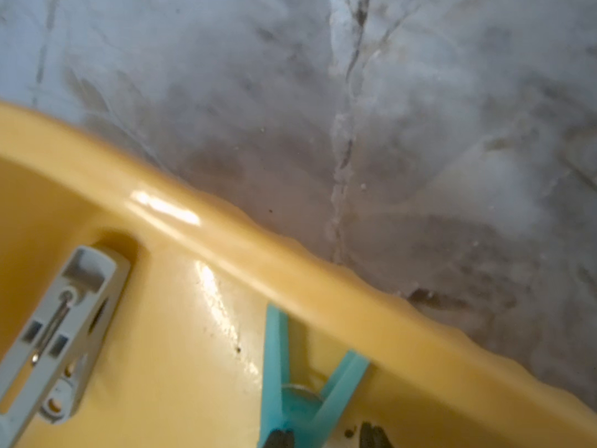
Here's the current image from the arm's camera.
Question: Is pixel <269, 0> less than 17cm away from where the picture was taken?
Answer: yes

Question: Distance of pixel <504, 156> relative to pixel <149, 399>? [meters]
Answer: 0.121m

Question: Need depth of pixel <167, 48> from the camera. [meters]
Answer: 0.111m

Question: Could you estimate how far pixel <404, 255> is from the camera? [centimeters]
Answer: 10.2cm

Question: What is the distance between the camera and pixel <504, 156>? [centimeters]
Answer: 9.6cm

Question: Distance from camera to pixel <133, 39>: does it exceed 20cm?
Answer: no

